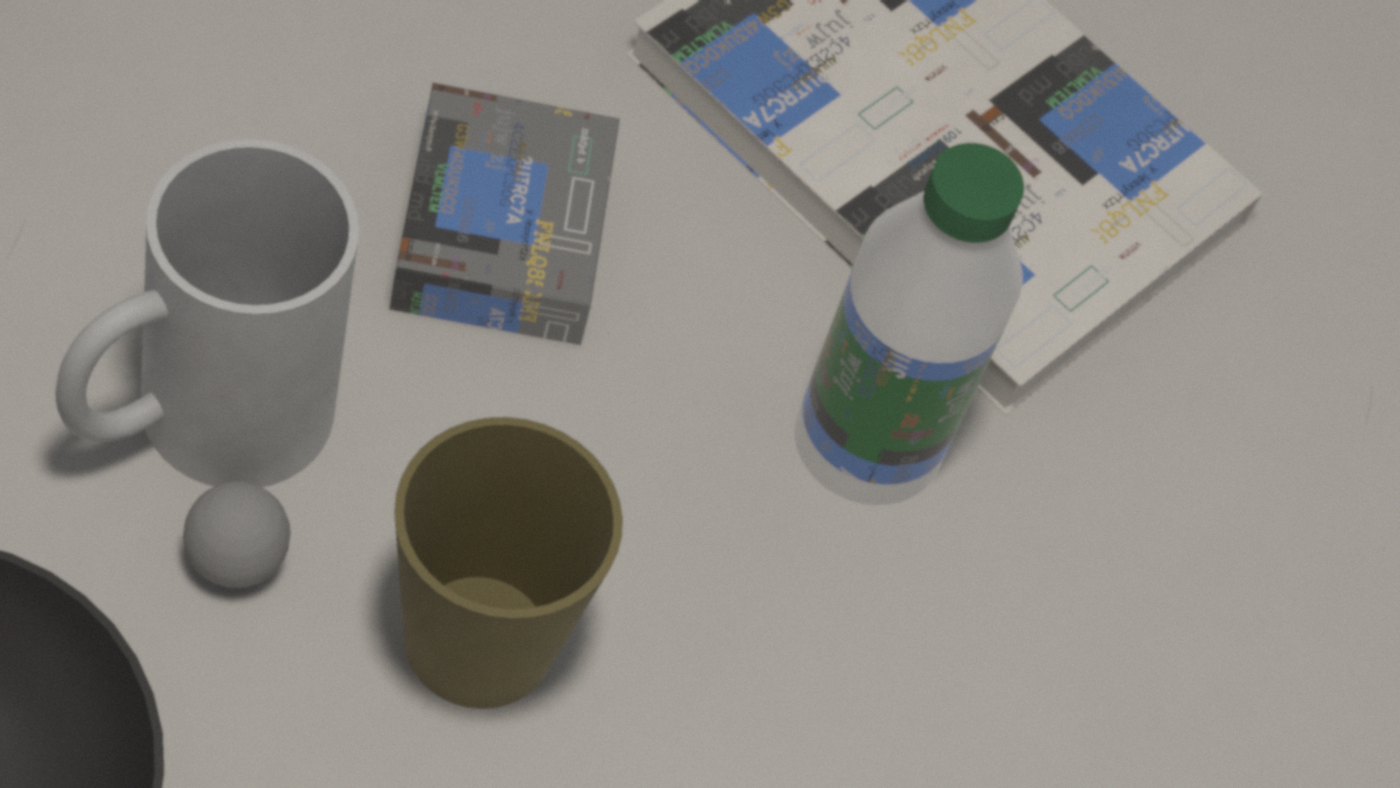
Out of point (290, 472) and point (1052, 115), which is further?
point (1052, 115)

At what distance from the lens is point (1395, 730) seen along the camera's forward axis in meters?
1.075

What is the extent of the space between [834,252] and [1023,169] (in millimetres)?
79

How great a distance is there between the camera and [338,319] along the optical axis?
0.989 metres

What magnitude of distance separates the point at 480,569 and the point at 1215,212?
32.2 centimetres

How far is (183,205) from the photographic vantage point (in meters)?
0.995

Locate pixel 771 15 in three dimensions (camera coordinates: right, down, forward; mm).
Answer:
(27, -145, 1169)

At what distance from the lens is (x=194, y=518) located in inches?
39.60

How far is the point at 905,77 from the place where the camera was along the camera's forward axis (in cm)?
116.4

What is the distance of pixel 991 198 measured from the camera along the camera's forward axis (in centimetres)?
96.3

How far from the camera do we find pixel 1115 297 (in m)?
1.126

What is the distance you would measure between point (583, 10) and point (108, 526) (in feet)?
0.952

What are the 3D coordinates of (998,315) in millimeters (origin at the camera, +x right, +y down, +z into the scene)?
(98, -26, 997)

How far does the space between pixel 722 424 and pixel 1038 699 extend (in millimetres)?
149

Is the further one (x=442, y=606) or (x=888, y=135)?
(x=888, y=135)

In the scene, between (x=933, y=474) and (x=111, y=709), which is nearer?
(x=111, y=709)

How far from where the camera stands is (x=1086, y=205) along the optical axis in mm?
1147
